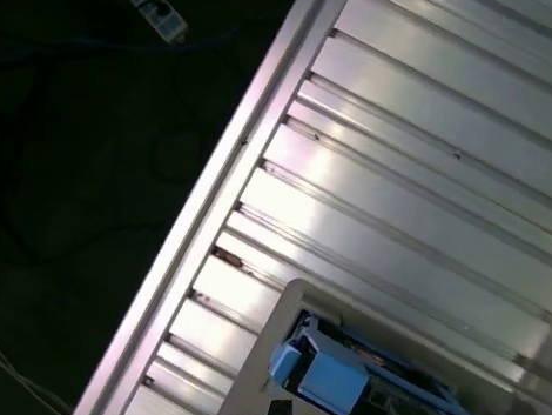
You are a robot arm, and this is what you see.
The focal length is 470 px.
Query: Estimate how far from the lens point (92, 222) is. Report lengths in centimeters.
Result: around 126.5 centimeters
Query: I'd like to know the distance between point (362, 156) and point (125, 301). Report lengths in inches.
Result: around 40.1 inches
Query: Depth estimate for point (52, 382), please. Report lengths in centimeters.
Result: around 124.6 centimeters
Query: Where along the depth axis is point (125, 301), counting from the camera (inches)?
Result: around 48.6 inches
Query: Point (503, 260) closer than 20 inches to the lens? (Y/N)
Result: Y
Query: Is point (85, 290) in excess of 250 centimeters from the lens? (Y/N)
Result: N
